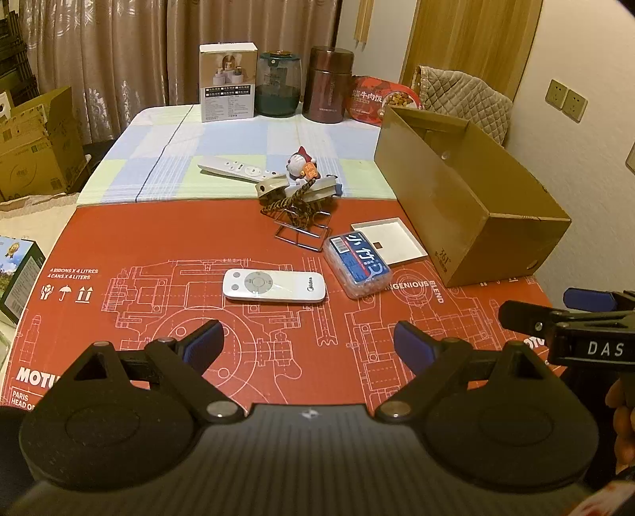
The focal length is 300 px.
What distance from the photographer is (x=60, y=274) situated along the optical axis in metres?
0.309

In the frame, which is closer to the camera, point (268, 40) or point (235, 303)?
point (235, 303)

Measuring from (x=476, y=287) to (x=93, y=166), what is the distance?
64.80 inches

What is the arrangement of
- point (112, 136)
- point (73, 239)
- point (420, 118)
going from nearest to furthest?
1. point (73, 239)
2. point (420, 118)
3. point (112, 136)

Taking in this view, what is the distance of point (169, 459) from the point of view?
0.136 ft

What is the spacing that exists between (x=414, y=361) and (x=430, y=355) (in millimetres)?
17

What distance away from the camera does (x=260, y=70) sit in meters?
0.609

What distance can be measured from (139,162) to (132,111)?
49.57 inches

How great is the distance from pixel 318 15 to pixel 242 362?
1.643m

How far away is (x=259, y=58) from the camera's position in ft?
1.958

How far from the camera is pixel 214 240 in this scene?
393mm

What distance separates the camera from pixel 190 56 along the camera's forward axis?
118.7 cm

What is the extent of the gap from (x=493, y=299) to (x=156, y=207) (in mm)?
538

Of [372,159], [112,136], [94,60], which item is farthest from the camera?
[112,136]

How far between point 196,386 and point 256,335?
243 millimetres

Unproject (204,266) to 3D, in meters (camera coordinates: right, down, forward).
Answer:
(-0.134, 0.018, 0.360)

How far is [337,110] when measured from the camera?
0.693 metres

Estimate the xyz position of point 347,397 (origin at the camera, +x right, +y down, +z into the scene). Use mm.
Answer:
(36, 143, 267)

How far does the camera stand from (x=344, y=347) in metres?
0.306

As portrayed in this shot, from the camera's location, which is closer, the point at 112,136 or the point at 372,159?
the point at 372,159

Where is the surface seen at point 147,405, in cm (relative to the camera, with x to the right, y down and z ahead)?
(-3.8, 3.6, 5.6)

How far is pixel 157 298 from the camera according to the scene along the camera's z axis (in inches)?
12.43

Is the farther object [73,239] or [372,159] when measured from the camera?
[372,159]
